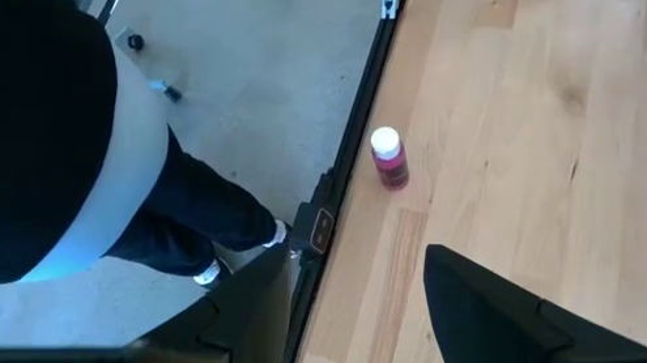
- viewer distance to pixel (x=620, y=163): 44 centimeters
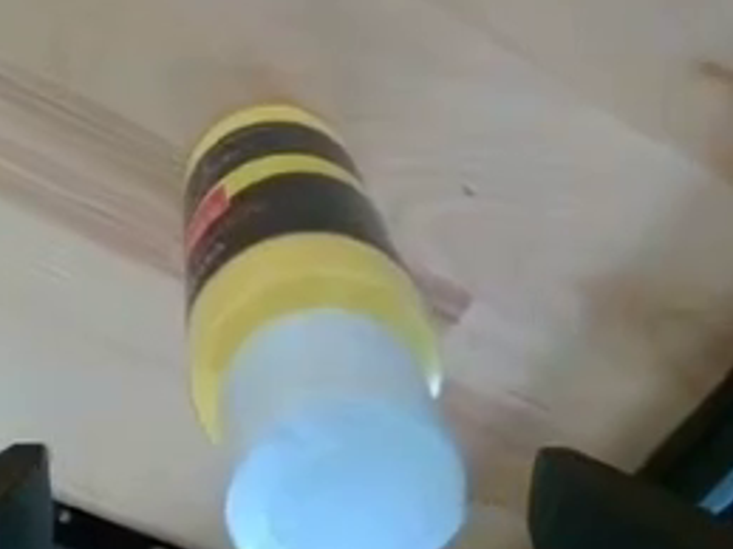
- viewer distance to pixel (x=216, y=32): 17 centimeters
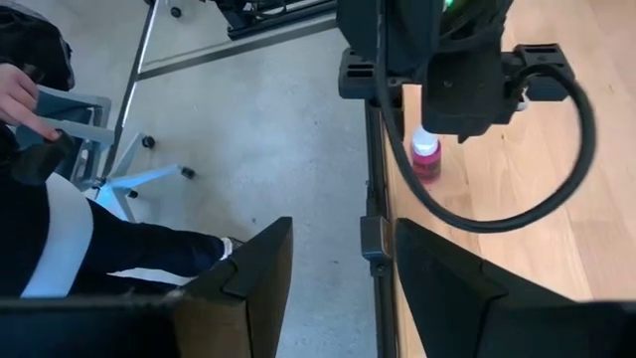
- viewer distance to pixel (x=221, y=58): 195 centimeters
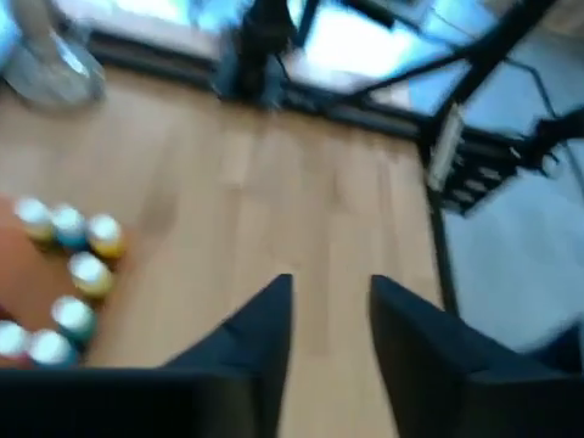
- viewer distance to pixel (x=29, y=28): 52 centimeters
